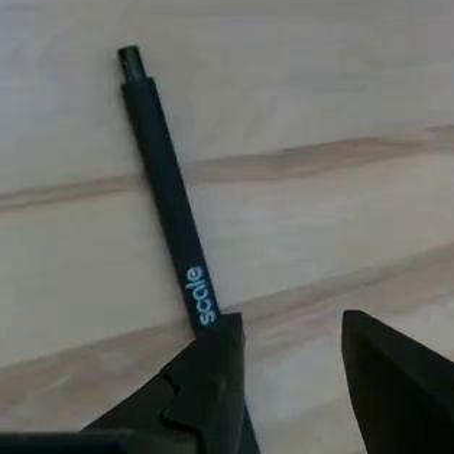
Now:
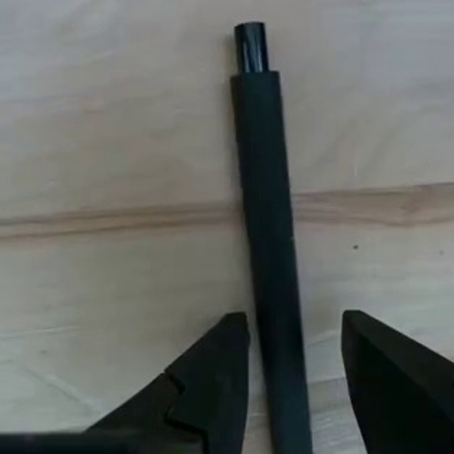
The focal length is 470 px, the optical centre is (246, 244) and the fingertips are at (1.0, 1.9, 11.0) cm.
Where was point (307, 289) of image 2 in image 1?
[213, 233]
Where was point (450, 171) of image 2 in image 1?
[303, 137]
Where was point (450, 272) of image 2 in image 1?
[319, 213]
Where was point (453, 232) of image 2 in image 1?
[315, 182]
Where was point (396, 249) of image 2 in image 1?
[276, 198]
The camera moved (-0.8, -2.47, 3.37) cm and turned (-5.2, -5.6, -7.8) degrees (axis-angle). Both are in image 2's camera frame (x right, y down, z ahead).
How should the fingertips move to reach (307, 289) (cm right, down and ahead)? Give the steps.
Same point in image 1: (213, 233)
Lens distortion: small
Without the rotation = (213, 233) rotated by (5.2, 5.6, 7.8) degrees = (264, 189)
Parallax in y = 189 - 289 = -100 px
Pixels from centre = 189 - 244 = -55 px
Depth = (focal length * move down - pixels from centre * move ahead) / parallax = (470 * (-2.47) - (-55) * 3.37) / (-100) = (-1160.9 - (-185.35)) / (-100) = -975.55 / (-100) = 9.8 cm
Right of the camera = (x - centre x) * depth / focal length = (307 - 246) * 9.8 / 470 = 1.3 cm
Down from the camera = (y - centre y) * depth / focal length = (289 - 244) * 9.8 / 470 = 0.9 cm
Offset = (right, down, depth) - fingertips = (1.3, 0.9, 9.8) - (1.0, 1.9, 11.0) = (0.3, -1.0, -1.2) cm
Between the fingers? maybe
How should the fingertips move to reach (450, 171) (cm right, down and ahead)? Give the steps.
Same point in image 1: (303, 137)
Lens distortion: small
Without the rotation = (303, 137) rotated by (5.2, 5.6, 7.8) degrees = (370, 101)
Parallax in x = 370 - 450 = -80 px
Pixels from centre = 370 - 246 = 124 px
Depth = (focal length * move right - pixels from centre * move ahead) / parallax = (470 * (-0.8) - 124 * 3.37) / (-80) = (-376 - 417.88) / (-80) = -793.88 / (-80) = 9.9 cm
Right of the camera = (x - centre x) * depth / focal length = (450 - 246) * 9.9 / 470 = 4.3 cm
Down from the camera = (y - centre y) * depth / focal length = (171 - 244) * 9.9 / 470 = -1.5 cm
Offset = (right, down, depth) - fingertips = (4.3, -1.5, 9.9) - (1.0, 1.9, 11.0) = (3.3, -3.4, -1.1) cm
Between the fingers? no
